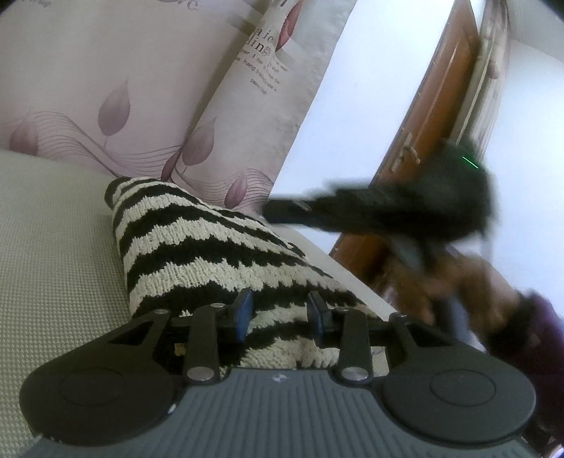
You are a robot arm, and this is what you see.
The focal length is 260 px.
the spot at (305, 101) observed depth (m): 0.509
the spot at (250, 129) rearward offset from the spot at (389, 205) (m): 0.302
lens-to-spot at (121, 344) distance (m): 0.071
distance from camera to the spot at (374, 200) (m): 0.162
